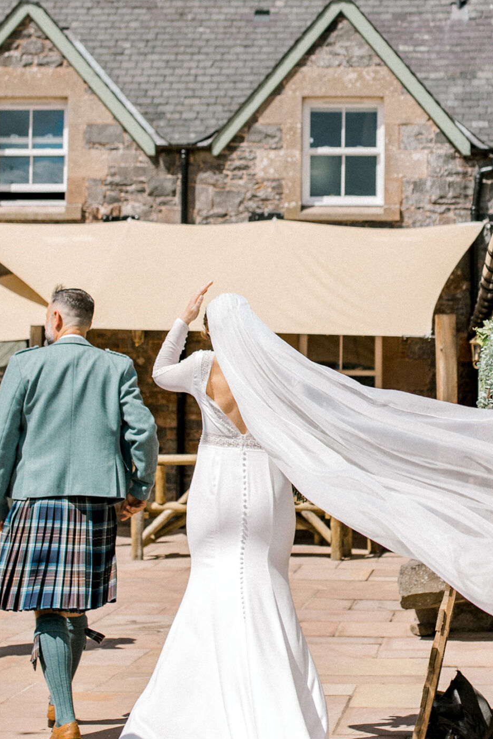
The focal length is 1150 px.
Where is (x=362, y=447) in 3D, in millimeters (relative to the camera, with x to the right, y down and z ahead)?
(358, 240, 3547)

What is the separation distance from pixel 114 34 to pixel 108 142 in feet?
6.63

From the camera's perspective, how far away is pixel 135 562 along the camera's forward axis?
10180mm

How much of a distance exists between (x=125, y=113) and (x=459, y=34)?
429cm

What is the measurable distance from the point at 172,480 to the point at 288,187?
11.5ft

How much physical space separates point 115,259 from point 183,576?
3437 mm

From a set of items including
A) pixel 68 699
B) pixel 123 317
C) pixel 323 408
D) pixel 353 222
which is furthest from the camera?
pixel 353 222

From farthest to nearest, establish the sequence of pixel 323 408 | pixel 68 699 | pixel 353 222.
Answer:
pixel 353 222, pixel 68 699, pixel 323 408

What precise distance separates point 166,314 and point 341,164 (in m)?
3.68

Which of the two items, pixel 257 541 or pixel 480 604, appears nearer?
pixel 480 604

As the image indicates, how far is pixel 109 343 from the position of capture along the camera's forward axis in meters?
12.7

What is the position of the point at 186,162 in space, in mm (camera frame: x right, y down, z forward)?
(-672, -2315, 12912)

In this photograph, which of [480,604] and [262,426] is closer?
[480,604]

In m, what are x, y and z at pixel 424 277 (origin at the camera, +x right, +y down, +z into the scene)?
(1.69, -0.87, 10.87)

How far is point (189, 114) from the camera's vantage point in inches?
523

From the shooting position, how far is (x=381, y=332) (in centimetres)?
1015

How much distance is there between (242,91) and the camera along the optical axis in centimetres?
1351

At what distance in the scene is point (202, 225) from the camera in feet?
40.8

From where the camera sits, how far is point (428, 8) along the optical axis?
47.4 feet

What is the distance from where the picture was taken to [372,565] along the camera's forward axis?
1018 centimetres

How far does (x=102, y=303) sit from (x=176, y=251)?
116 cm

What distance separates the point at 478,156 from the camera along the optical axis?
12653 millimetres

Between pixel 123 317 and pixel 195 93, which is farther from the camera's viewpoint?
pixel 195 93
